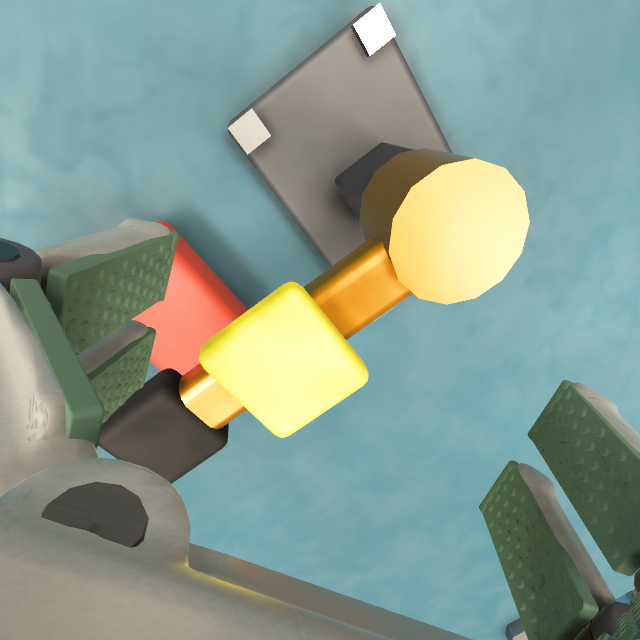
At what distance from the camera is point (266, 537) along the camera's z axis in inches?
15.54

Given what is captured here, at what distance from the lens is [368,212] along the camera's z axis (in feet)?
0.574

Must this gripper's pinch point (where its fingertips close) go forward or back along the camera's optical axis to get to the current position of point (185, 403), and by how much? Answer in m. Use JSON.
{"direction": "forward", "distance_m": 0.042}

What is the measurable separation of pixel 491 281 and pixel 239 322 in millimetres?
94

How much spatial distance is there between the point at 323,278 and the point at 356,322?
21 millimetres

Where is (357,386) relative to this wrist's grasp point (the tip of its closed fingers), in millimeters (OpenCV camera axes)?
(7, 7, 34)

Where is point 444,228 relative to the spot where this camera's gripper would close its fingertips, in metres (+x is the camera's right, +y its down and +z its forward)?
(0.037, -0.050, 0.022)

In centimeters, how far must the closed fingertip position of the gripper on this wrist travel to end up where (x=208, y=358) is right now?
4.9

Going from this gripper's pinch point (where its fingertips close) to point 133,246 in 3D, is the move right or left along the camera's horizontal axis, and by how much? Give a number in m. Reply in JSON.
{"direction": "left", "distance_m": 0.048}

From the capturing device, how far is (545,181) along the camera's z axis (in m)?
0.288

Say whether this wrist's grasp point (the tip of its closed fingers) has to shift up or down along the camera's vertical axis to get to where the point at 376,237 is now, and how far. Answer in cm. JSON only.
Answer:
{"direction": "up", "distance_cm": 4.9}

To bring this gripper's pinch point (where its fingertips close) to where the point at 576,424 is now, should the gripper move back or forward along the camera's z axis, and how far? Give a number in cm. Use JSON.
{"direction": "back", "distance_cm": 1.8}

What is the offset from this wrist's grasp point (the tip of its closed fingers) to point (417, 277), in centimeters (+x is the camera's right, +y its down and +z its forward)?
(2.9, -3.4, 2.9)

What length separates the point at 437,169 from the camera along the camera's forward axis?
14.1cm

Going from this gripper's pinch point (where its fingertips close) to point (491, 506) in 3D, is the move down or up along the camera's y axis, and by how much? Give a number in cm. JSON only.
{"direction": "down", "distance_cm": 3.9}

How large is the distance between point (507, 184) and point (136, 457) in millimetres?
173

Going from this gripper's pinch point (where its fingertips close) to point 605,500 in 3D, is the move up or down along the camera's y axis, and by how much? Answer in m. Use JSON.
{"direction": "down", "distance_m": 0.021}

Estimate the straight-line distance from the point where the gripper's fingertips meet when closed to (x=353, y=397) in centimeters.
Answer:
21.8

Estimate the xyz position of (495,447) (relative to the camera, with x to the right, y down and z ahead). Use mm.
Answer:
(158, 115, 390)

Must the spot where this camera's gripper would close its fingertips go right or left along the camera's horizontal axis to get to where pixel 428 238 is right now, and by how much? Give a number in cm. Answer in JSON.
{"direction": "right", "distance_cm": 3.1}
